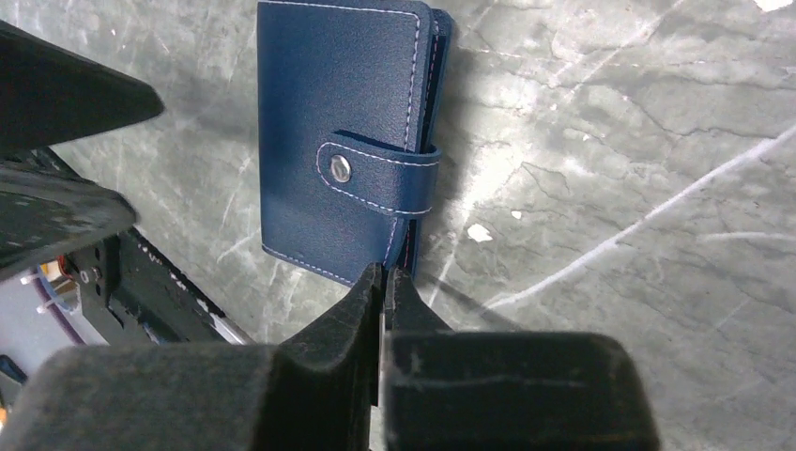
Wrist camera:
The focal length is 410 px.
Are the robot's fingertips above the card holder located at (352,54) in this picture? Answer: No.
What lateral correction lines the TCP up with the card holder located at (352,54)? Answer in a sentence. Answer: Compared with the fingertips, the card holder sits off to the side by 1.1 centimeters to the left.
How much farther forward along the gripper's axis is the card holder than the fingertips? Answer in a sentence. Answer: Looking down the gripper's axis, the fingertips are behind the card holder by 4.2 centimeters.
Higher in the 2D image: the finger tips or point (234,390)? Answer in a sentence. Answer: In the 2D image, the finger tips appear higher than point (234,390).
